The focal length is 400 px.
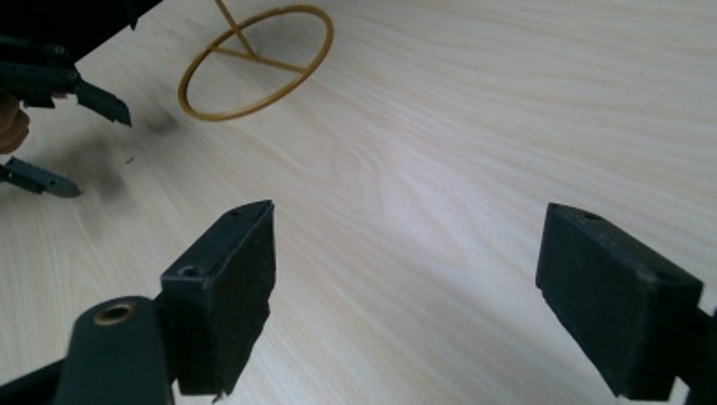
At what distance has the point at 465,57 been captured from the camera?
0.274 m

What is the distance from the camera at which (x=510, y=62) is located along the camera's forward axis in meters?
0.257

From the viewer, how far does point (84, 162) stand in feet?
1.236

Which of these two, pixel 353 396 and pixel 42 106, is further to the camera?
pixel 42 106

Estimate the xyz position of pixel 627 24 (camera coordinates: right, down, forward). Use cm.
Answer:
(17.1, -11.3, 24.3)

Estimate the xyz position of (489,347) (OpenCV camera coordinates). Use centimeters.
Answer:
(5.6, 6.2, 16.9)

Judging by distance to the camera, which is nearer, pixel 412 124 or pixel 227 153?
pixel 412 124

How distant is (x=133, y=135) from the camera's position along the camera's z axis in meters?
0.373

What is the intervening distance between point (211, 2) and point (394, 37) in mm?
304

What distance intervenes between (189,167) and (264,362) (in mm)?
178

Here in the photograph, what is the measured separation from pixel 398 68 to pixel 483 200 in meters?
0.134

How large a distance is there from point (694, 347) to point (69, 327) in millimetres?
317

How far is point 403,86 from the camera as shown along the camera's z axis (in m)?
0.278

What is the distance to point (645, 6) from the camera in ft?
0.809

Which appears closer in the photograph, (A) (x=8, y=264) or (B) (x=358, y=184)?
(B) (x=358, y=184)

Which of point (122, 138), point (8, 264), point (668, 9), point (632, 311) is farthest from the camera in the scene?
point (122, 138)

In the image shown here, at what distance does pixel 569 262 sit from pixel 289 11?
40.0 centimetres

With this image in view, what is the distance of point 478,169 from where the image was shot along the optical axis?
0.220 m

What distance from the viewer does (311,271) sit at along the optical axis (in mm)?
219

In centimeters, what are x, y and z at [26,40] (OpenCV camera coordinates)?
(-25.1, -12.2, 30.1)

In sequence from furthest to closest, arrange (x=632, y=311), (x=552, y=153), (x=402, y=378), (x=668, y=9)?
(x=668, y=9) > (x=552, y=153) > (x=402, y=378) > (x=632, y=311)

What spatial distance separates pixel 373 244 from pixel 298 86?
0.558 ft

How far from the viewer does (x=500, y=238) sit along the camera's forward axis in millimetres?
194
